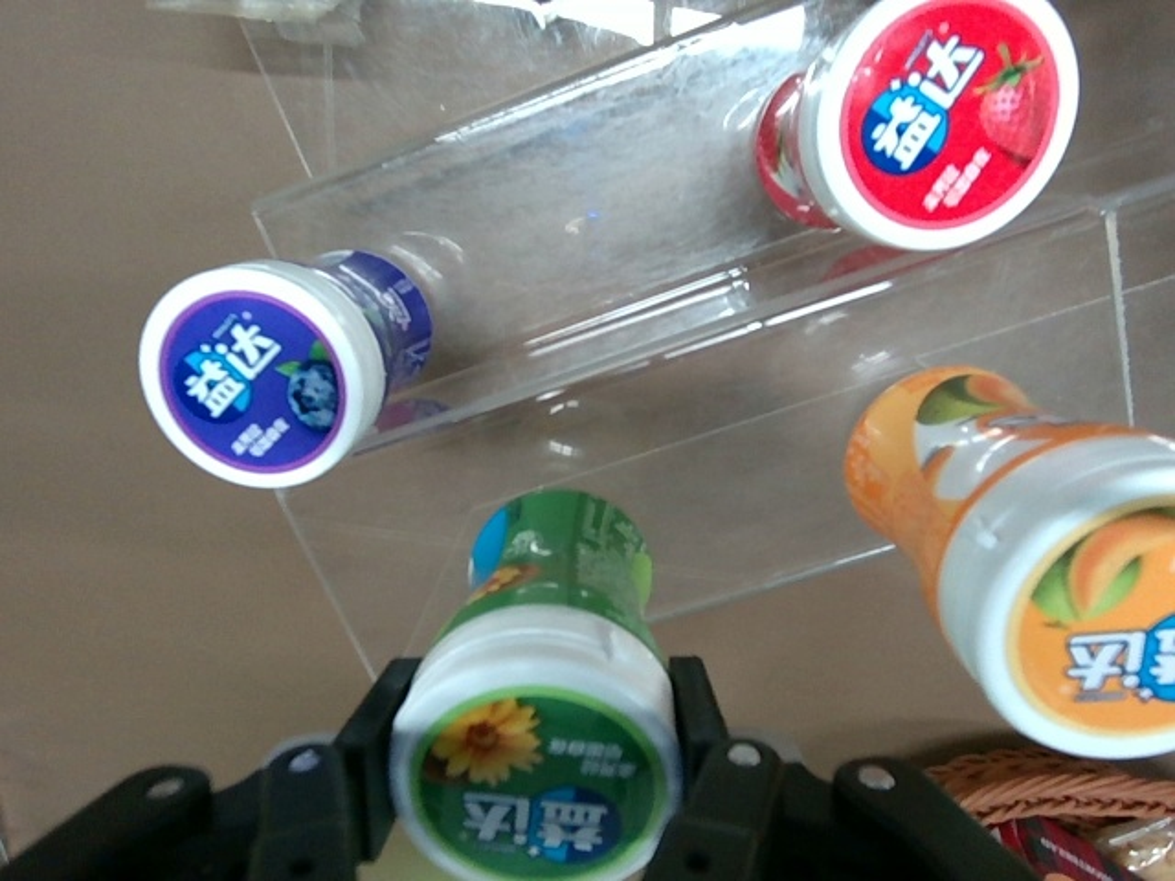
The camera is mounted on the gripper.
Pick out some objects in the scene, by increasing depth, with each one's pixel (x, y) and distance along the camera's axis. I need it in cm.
- orange gum bottle: [1041, 546], 11.1 cm
- clear acrylic stand: [625, 316], 32.5 cm
- brown wicker basket: [997, 786], 34.0 cm

